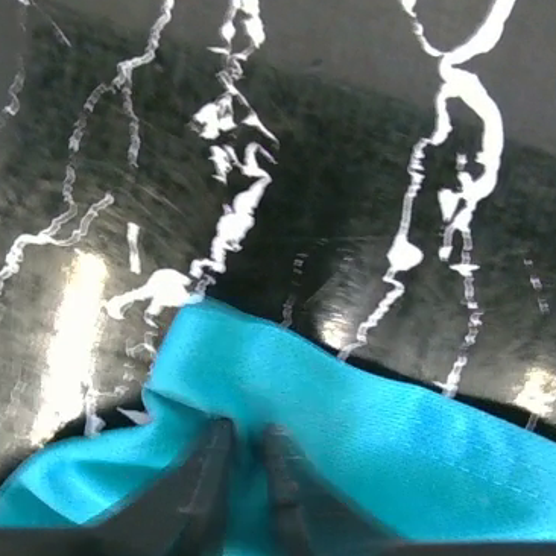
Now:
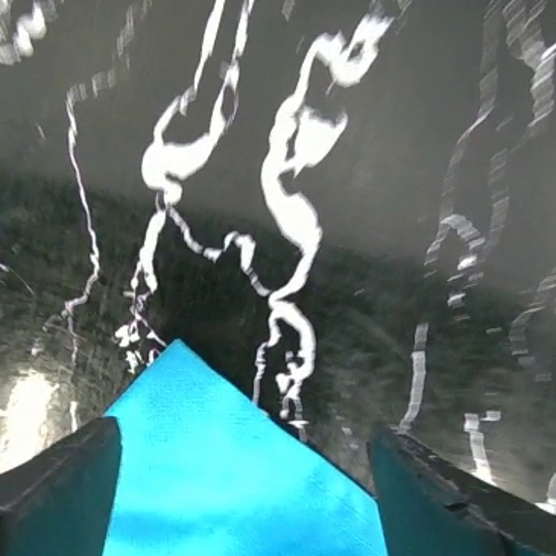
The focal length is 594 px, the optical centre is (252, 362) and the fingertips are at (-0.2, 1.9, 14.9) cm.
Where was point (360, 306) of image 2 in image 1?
out of view
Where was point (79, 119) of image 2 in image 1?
out of view
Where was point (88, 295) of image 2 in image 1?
[156, 50]
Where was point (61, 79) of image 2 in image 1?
out of view
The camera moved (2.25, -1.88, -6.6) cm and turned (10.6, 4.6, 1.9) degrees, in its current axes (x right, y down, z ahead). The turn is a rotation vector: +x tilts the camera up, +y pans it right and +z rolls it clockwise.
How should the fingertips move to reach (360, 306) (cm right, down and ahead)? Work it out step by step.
Match in image 1: out of view, so can't triangulate
Depth by eye: about 20.9 cm
Right of the camera = (x - centre x) * depth / focal length = (360 - 252) * 20.9 / 594 = 3.8 cm
Down from the camera = (y - centre y) * depth / focal length = (306 - 362) * 20.9 / 594 = -2.0 cm
Offset = (right, down, depth) - fingertips = (3.8, -2.0, 20.9) - (-0.2, 1.9, 14.9) = (4.0, -3.9, 6.0) cm
If I closed now, would that point be between the fingertips? no
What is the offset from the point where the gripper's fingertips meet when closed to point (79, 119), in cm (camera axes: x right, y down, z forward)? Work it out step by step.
Match in image 1: out of view, so can't triangulate
Depth by eye: about 19.3 cm
Right of the camera = (x - centre x) * depth / focal length = (79 - 252) * 19.3 / 594 = -5.6 cm
Down from the camera = (y - centre y) * depth / focal length = (119 - 362) * 19.3 / 594 = -7.9 cm
Offset = (right, down, depth) - fingertips = (-5.6, -7.9, 19.3) - (-0.2, 1.9, 14.9) = (-5.4, -9.8, 4.4) cm
If I closed now, would that point be between the fingertips? no
